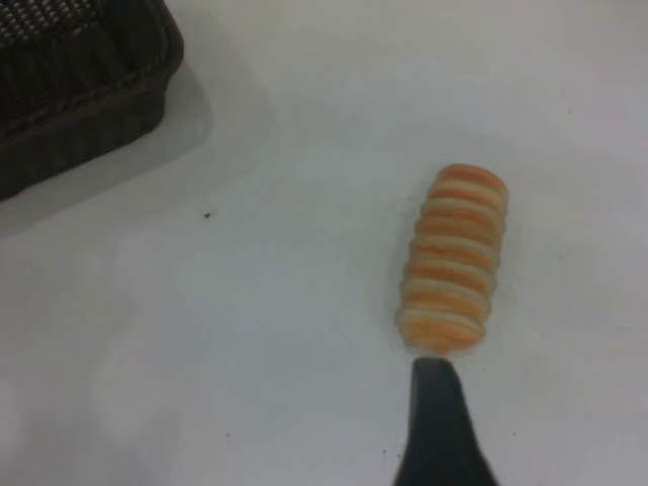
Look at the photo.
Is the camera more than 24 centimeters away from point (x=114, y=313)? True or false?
true
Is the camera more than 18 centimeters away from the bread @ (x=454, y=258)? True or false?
true
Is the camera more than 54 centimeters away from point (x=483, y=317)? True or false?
false
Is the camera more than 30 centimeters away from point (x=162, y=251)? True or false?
true
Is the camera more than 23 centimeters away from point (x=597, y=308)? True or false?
true
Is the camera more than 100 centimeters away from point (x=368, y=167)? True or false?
false
